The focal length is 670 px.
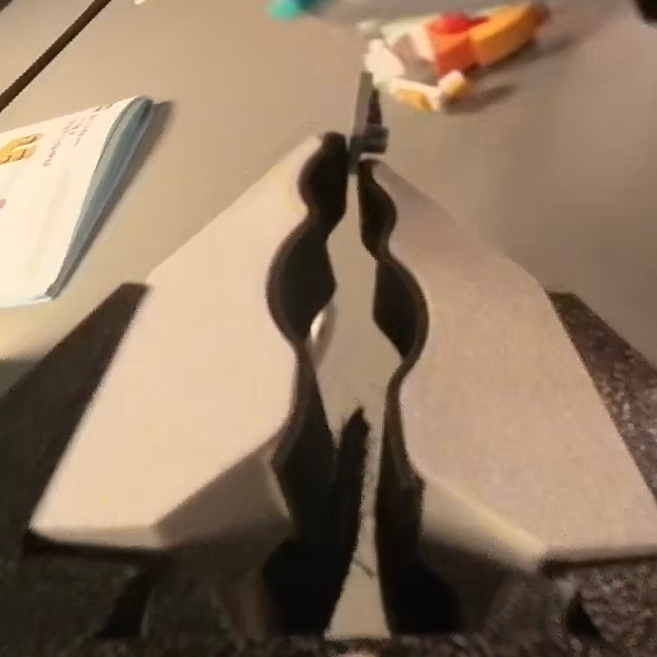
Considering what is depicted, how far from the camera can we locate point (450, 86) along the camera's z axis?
9.29 inches

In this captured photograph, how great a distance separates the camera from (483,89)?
0.25m

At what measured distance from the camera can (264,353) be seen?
0.09m

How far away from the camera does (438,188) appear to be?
0.23 meters

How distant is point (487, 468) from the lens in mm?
73

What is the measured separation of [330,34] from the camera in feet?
1.04

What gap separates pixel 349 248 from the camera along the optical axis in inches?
9.08

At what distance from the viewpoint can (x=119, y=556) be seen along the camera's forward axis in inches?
2.67

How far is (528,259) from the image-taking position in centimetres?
19.7
